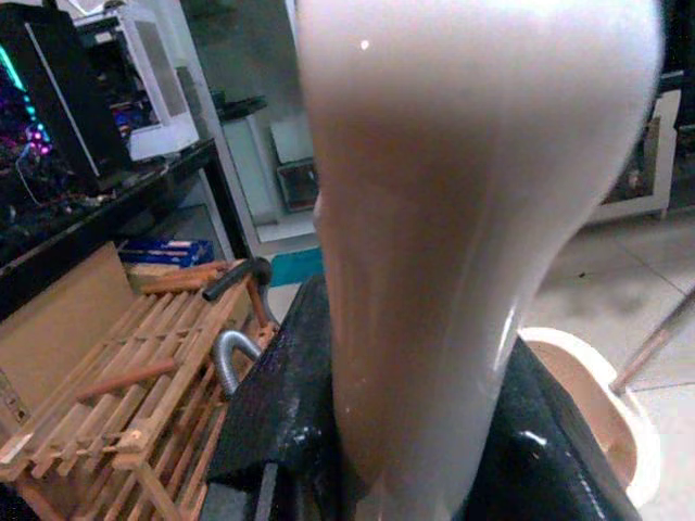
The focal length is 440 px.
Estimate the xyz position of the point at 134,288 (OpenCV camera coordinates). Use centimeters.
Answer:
(-52.9, 6.9, 107.6)

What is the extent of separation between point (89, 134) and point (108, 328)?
426 mm

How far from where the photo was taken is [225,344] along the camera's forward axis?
2.737ft

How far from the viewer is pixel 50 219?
2.903 ft

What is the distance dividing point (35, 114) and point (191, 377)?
0.655m

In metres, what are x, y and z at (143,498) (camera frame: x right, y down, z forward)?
(-0.343, 0.396, 0.727)

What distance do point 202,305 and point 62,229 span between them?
301mm

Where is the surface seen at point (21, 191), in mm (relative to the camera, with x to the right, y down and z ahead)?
(-697, -144, 927)

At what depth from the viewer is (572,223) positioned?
0.061 meters

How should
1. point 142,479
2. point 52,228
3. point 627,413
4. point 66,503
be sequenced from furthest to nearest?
1. point 52,228
2. point 66,503
3. point 142,479
4. point 627,413

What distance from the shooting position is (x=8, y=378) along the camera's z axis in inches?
27.37

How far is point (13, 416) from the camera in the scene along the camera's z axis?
689 millimetres

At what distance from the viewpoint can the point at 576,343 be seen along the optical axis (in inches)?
21.43

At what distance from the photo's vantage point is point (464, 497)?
0.061 metres

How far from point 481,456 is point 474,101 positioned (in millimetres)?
46

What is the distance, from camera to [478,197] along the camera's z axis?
53mm

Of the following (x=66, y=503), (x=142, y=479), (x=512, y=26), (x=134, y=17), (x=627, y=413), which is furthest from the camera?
(x=134, y=17)

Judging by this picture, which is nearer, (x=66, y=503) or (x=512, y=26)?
(x=512, y=26)

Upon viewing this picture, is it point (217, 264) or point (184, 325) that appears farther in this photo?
point (217, 264)

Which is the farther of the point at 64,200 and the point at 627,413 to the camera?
the point at 64,200

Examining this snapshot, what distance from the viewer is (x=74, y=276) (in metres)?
0.868

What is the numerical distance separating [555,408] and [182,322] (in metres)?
0.882

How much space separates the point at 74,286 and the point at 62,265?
0.054 metres
